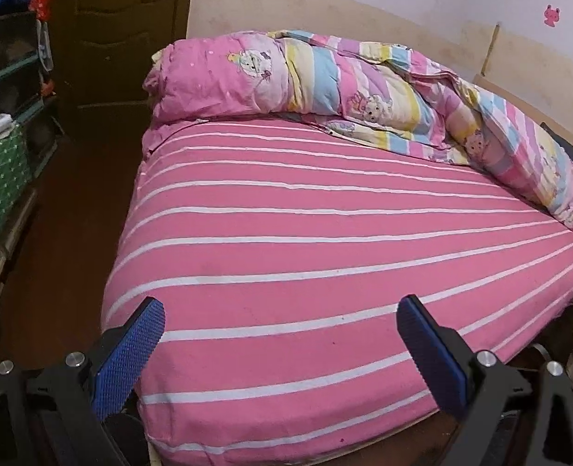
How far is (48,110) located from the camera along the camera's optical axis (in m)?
1.112

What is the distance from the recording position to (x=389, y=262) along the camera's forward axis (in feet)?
1.317

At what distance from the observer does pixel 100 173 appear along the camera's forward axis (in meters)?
1.200

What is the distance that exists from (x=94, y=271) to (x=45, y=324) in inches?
10.52

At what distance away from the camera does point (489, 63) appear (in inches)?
57.90

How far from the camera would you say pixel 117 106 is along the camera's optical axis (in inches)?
55.99

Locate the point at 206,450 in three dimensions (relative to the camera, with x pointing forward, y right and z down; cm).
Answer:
(21.9, -7.9, 22.3)

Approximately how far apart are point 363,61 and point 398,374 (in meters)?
0.837

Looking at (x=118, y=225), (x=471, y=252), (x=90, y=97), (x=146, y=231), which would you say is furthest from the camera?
(x=90, y=97)

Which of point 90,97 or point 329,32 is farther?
point 329,32

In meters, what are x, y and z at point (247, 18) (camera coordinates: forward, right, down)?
(1.325, -0.228, -1.265)

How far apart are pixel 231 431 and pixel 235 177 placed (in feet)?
1.285

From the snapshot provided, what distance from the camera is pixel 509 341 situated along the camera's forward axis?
38.5cm

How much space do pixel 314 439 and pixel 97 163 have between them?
1.564 m

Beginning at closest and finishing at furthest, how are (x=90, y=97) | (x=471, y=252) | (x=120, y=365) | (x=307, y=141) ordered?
(x=120, y=365) < (x=471, y=252) < (x=307, y=141) < (x=90, y=97)

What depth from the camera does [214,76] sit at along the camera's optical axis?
0.607 metres

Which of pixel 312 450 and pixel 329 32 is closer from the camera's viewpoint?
pixel 312 450

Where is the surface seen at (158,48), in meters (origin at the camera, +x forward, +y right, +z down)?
(1.270, -0.739, -1.058)

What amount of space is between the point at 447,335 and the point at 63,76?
202.8 centimetres

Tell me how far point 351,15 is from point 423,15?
2.128 feet

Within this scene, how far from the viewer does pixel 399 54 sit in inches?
28.72

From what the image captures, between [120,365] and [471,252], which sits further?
[471,252]

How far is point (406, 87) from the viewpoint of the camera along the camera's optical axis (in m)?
0.739
